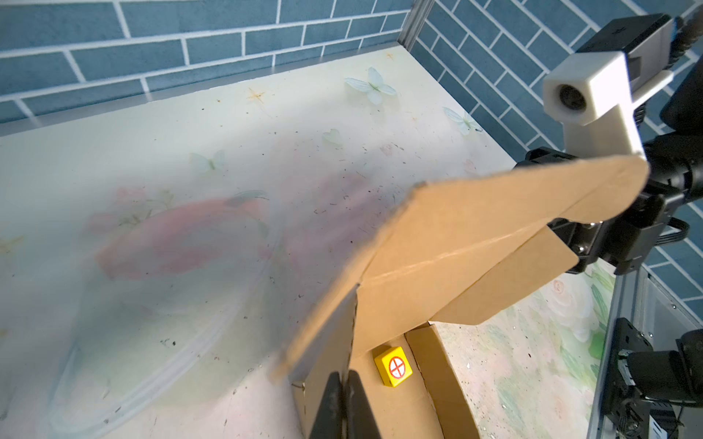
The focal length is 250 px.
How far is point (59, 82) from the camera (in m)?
0.29
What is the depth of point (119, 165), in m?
0.29
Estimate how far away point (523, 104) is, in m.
0.59
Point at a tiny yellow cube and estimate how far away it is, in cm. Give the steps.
Pixel: (391, 361)
Endpoints: (379, 372), (407, 360)
Apparent size = √((407 − 379)² + (372 − 360)²) = 30 px
Actual size ≈ 3.4 cm
Depth = focal length × actual size / apparent size = 250 × 3.4 / 30 = 28.3 cm
